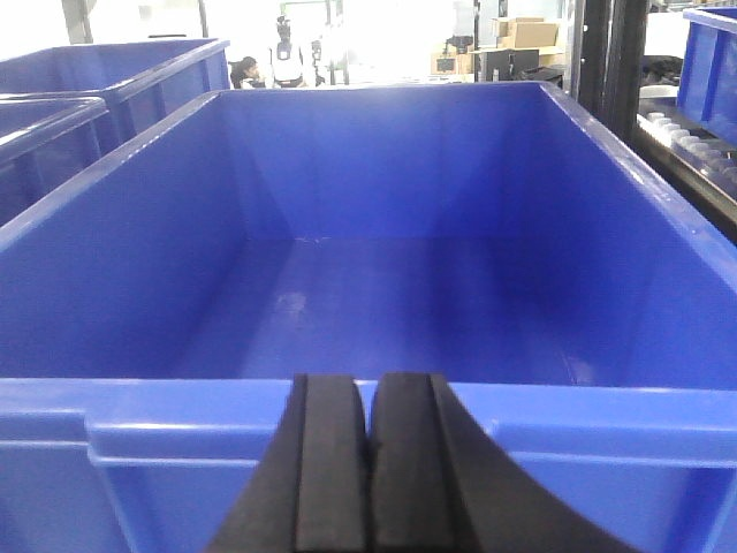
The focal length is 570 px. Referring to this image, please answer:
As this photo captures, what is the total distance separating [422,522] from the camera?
0.267 ft

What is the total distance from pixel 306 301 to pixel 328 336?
64mm

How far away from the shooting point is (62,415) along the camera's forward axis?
0.579 feet

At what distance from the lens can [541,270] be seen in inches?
21.09

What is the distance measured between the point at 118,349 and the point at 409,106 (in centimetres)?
36.7

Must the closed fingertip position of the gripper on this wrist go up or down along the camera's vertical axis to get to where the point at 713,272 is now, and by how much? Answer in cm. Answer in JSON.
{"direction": "up", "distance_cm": 2.5}

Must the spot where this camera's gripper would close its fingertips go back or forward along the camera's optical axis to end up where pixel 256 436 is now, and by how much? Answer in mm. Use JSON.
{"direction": "forward", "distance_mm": 44}

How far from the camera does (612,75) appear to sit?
89.6cm

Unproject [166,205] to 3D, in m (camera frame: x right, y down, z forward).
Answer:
(-0.162, -0.043, 0.461)

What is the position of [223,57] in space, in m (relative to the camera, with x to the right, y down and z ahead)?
(-0.255, -0.358, 1.013)

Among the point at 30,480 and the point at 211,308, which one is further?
the point at 211,308

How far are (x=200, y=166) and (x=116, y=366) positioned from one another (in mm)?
223

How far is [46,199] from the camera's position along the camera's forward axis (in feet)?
1.12

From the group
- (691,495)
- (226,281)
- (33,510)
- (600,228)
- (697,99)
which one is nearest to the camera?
(691,495)

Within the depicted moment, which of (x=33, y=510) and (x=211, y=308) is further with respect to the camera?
(x=211, y=308)

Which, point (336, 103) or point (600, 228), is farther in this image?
point (336, 103)

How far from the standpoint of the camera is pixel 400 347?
0.47 metres

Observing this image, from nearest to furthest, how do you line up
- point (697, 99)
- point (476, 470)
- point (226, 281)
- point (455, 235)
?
point (476, 470) → point (226, 281) → point (455, 235) → point (697, 99)

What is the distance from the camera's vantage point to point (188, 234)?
49.9cm

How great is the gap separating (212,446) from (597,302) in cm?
29.6

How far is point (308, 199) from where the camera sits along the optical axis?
63.6cm

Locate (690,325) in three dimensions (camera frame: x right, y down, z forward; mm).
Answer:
(145, 30, 259)

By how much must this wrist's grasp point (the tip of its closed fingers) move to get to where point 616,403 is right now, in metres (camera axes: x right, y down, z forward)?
(0.071, 0.011, 0.044)

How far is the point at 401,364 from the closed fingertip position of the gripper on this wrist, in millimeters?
332

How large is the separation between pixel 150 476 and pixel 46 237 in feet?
0.62

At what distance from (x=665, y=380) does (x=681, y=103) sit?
948mm

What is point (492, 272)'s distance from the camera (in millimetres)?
569
